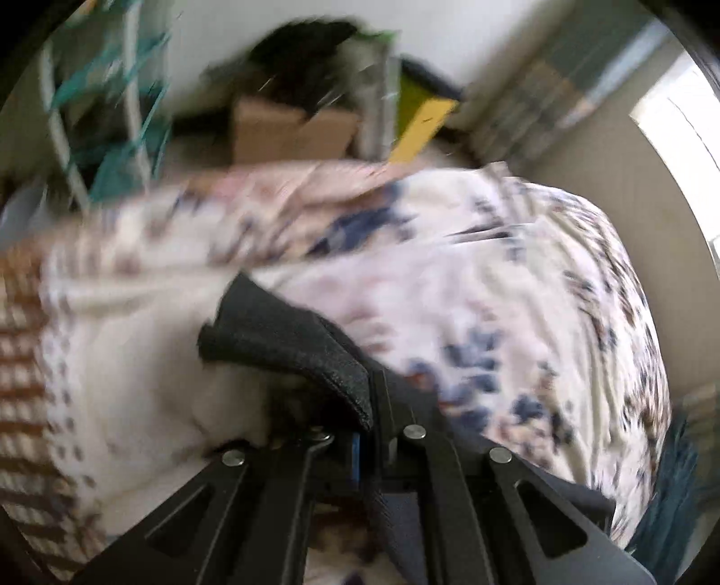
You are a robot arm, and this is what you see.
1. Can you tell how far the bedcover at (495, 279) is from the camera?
281 millimeters
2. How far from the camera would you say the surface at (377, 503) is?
79 millimeters
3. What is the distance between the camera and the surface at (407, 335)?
204 millimeters
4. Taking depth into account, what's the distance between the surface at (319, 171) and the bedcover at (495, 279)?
221 millimeters
